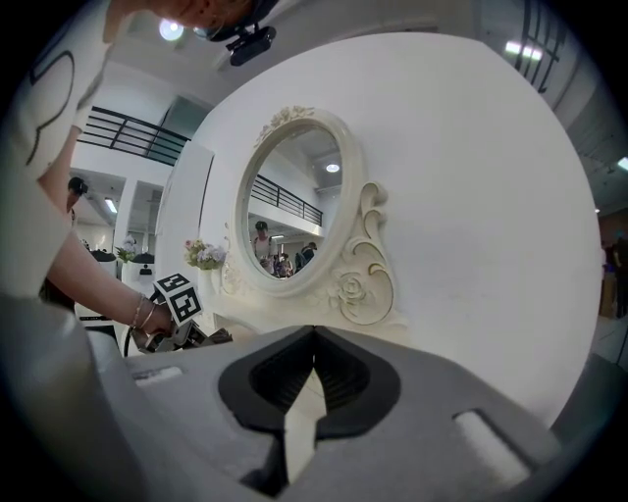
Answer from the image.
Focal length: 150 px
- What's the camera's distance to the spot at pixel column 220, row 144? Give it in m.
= 0.94
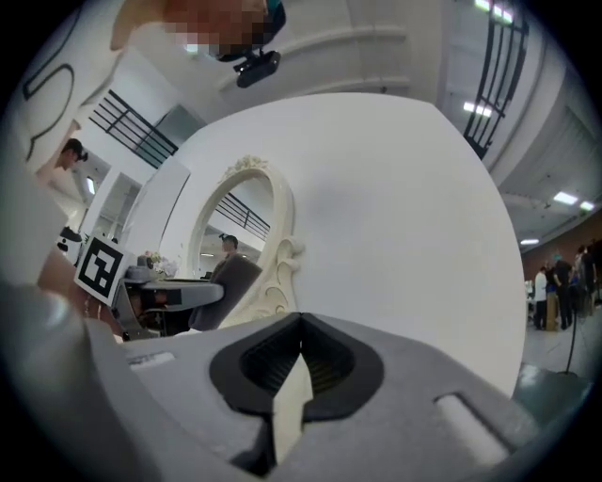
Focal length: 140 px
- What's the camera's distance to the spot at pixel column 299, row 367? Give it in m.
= 0.27
